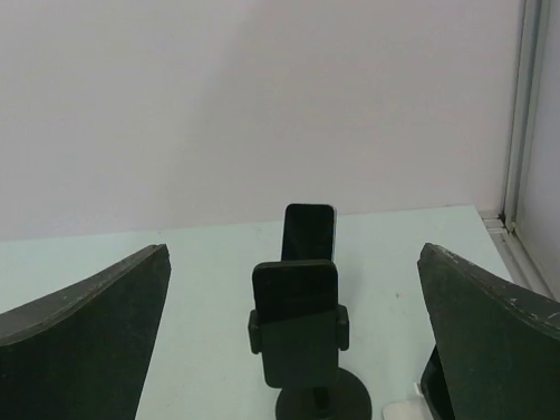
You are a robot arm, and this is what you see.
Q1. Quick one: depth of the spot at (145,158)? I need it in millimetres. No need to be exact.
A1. 857mm

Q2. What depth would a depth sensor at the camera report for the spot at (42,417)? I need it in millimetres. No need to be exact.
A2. 78mm

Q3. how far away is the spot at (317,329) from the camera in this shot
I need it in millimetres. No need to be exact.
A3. 388mm

